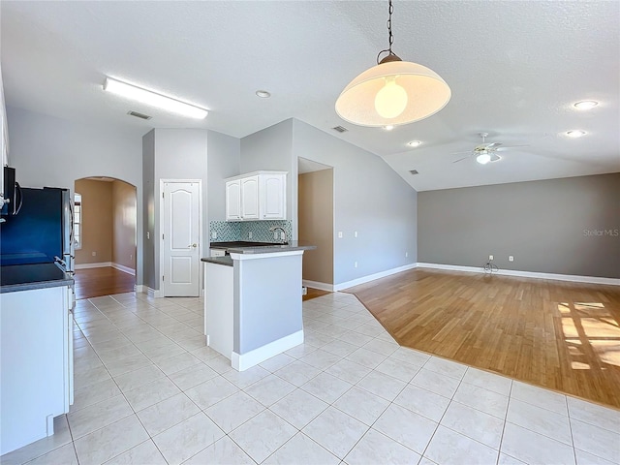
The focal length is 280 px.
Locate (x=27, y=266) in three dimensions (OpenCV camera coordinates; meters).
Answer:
(-2.52, 0.31, 2.47)

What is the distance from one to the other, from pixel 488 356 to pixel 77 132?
22.4 ft

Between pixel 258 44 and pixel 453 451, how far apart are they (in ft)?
11.4

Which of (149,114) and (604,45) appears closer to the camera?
(604,45)

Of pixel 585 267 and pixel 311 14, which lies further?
pixel 585 267

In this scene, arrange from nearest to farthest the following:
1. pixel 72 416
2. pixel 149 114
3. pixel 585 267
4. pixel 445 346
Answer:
pixel 72 416 → pixel 445 346 → pixel 149 114 → pixel 585 267

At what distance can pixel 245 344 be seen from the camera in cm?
248

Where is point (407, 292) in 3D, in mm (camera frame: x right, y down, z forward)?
(1927, 1179, 5461)

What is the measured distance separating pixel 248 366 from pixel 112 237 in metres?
8.71

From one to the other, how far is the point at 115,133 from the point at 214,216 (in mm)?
2408

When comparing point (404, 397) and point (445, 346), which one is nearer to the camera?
point (404, 397)

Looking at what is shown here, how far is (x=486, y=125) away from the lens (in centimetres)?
435

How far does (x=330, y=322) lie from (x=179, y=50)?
3.53 m

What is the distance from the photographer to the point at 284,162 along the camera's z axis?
466cm

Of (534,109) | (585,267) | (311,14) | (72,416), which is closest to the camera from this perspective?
(72,416)

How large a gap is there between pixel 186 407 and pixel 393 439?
140 centimetres

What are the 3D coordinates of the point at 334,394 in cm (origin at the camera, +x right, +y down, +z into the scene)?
(19, 124, 210)

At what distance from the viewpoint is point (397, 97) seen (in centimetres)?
159

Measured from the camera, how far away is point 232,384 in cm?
224

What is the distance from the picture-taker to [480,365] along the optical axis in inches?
101

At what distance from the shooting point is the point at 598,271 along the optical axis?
634cm

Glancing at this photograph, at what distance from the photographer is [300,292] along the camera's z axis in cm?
301

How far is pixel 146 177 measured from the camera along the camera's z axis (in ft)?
17.5
